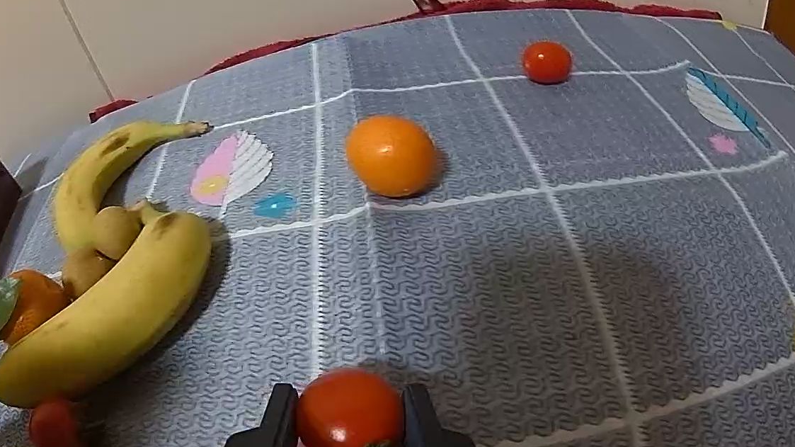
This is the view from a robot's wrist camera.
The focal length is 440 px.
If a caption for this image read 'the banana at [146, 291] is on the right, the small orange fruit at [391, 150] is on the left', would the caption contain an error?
Yes.

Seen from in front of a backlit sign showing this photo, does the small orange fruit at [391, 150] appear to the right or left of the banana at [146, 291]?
Right.

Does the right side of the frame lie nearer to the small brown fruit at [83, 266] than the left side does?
No.

